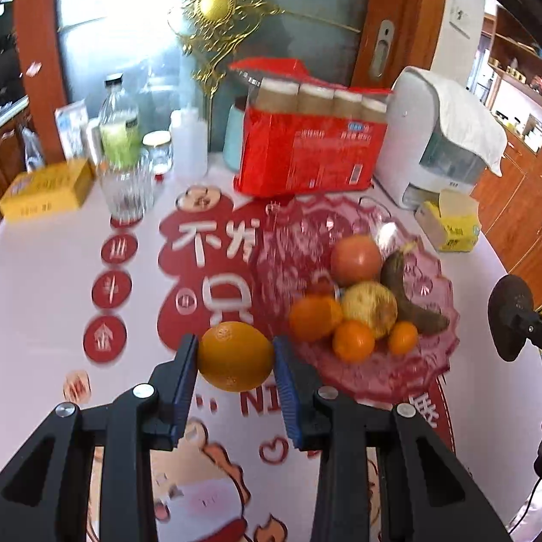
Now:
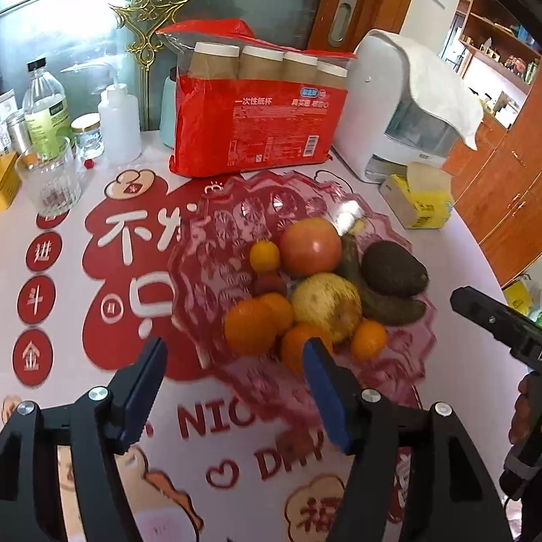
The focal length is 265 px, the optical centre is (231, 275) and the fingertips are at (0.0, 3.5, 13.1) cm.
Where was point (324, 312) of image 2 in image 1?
[368, 312]
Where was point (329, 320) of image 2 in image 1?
[371, 319]
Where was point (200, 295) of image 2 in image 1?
[271, 293]
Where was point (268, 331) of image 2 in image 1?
[322, 326]
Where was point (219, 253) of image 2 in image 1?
[282, 261]
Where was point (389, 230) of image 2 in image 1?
[422, 250]
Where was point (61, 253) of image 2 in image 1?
[137, 252]
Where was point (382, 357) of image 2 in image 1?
[413, 354]
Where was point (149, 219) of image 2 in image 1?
[218, 230]
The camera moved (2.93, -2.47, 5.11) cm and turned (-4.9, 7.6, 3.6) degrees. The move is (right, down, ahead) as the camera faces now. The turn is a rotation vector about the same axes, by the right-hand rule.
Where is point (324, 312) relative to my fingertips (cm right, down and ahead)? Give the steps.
Match in image 1: (368, 312)
Lens distortion: significant, but it mostly cancels in the depth
Corrected for the turn = (368, 312) rotated by (4.9, -7.6, -3.6) degrees = (327, 281)
Disparity in y = 281 - 312 = -31 px
Pixels from centre = 281 - 275 = 6 px
Depth = (focal length * move down - pixels from centre * move ahead) / disparity = (265 * (-2.47) - 6 * 5.11) / (-31) = (-654.55 - 30.66) / (-31) = -685.21 / (-31) = 22.1 cm
Right of the camera: about 8.2 cm
Down from the camera: about 3.2 cm
From the fingertips = (right, down, depth) - fingertips = (8.2, 3.2, 22.1) - (0.0, 3.5, 13.1) = (8.2, -0.3, 9.0) cm
Would closing now pinch that exact spot? no
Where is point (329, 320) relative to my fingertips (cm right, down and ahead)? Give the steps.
Match in image 1: (371, 319)
Lens distortion: significant, but it mostly cancels in the depth
Corrected for the turn = (371, 319) rotated by (4.9, -7.6, -3.6) degrees = (329, 287)
Disparity in y = 287 - 320 = -33 px
Pixels from centre = 287 - 275 = 12 px
Depth = (focal length * move down - pixels from centre * move ahead) / disparity = (265 * (-2.47) - 12 * 5.11) / (-33) = (-654.55 - 61.32) / (-33) = -715.87 / (-33) = 21.7 cm
Right of the camera: about 8.5 cm
Down from the camera: about 3.9 cm
From the fingertips = (right, down, depth) - fingertips = (8.5, 3.9, 21.7) - (0.0, 3.5, 13.1) = (8.5, 0.4, 8.6) cm
Would closing now pinch that exact spot? no
